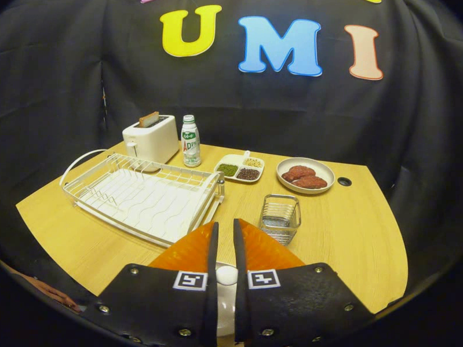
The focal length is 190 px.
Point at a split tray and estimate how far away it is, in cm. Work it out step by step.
Position in the image: (240, 167)
Endpoints: (218, 161), (263, 170)
Size in the image = √((263 - 218)² + (170 - 161)²) = 46 px
Physical size ≈ 16.0 cm
Depth = focal length · physical size / size in the image = 190 · 16.0 / 46 = 66.1 cm
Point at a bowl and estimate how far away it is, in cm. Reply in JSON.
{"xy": [282, 172], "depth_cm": 62.0}
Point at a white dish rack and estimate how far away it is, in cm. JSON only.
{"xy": [142, 200], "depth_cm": 45.2}
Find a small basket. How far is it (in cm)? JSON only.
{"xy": [279, 218], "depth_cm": 38.9}
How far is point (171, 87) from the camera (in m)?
0.823
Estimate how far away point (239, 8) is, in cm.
59.7
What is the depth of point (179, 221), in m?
0.395
